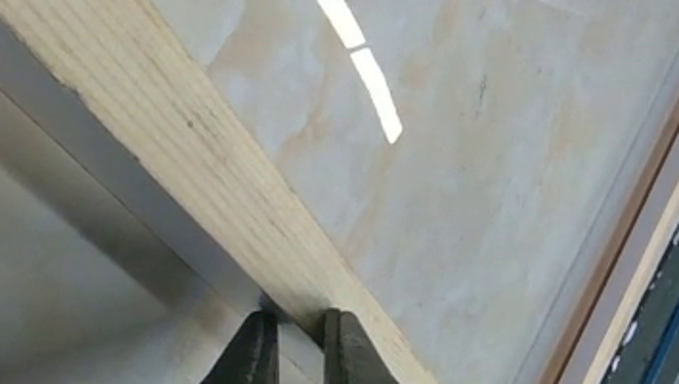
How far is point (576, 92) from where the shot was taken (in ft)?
0.890

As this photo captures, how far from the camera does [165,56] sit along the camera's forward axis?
0.117 metres

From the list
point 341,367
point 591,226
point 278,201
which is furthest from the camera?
point 591,226

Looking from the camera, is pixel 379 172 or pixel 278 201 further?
pixel 379 172

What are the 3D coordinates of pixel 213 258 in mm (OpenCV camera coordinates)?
(-22, 12, 144)

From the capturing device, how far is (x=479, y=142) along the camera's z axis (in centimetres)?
22.5

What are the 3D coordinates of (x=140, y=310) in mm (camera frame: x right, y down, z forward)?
(-34, 20, 140)

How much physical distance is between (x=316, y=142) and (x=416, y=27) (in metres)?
0.039

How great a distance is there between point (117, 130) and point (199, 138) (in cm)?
1.5

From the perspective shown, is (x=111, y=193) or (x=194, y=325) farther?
(x=194, y=325)

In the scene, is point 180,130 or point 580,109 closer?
point 180,130

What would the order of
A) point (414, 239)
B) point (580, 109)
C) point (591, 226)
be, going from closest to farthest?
point (414, 239) < point (580, 109) < point (591, 226)

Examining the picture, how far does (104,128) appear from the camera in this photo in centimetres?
12.0

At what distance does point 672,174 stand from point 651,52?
0.054m

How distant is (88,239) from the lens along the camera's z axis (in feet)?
0.415

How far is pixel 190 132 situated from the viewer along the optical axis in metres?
0.124

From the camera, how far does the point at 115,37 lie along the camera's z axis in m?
0.110

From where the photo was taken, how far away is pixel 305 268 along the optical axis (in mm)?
147

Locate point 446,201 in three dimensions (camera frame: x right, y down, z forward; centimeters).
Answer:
(2.8, 0.3, 21.9)

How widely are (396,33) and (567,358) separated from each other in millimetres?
188

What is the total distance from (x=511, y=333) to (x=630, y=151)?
0.325ft

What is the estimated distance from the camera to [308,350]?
159mm
